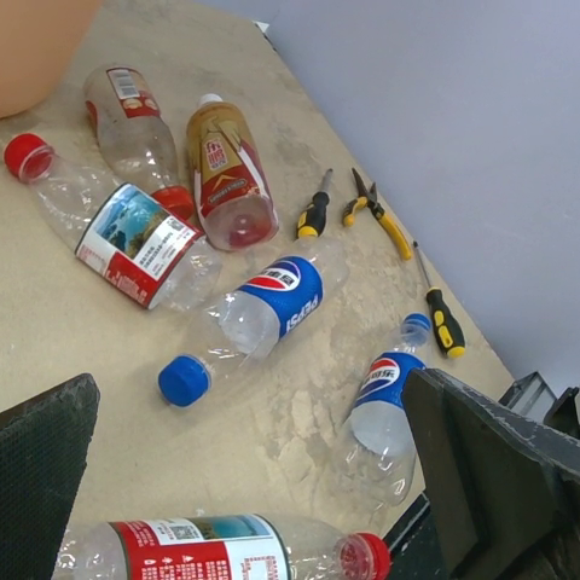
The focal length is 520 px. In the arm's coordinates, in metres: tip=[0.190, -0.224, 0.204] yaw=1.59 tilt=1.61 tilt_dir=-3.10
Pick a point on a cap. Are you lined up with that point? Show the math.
Cap: pixel (183, 375)
Spot straight below the gripper: (86, 530)
Error right in the picture ≈ 0.039 m
Error up in the picture ≈ 0.108 m
Picture right, in the arm's axes = (cos(yaw), sin(yaw)) = (cos(1.59), sin(1.59)) = (-0.019, 1.000)
Picture up, in the arm's axes = (-sin(yaw), cos(yaw)) = (-1.000, -0.019)
Move = error right × picture right + error up × picture up = 0.039 × (-0.019, 1.000) + 0.108 × (-1.000, -0.019) = (-0.109, 0.037) m
Goal = tip + move = (0.190, -0.224) + (-0.109, 0.037) = (0.081, -0.187) m
Distance to move = √((-0.109)² + 0.037²) = 0.115 m
Lined up (within 0.02 m)? 0.115 ≥ 0.02, so no
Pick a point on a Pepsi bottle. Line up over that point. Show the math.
Pepsi bottle: pixel (239, 326)
Spot straight below the gripper: (86, 530)
Error right in the picture ≈ 0.072 m
Error up in the picture ≈ 0.159 m
Picture right, in the arm's axes = (cos(yaw), sin(yaw)) = (cos(1.59), sin(1.59)) = (-0.019, 1.000)
Picture up, in the arm's axes = (-sin(yaw), cos(yaw)) = (-1.000, -0.019)
Move = error right × picture right + error up × picture up = 0.072 × (-0.019, 1.000) + 0.159 × (-1.000, -0.019) = (-0.160, 0.069) m
Goal = tip + move = (0.190, -0.224) + (-0.160, 0.069) = (0.030, -0.155) m
Distance to move = √((-0.160)² + 0.069²) = 0.174 m
Lined up to begin with (within 0.02 m)? 0.174 ≥ 0.02, so no
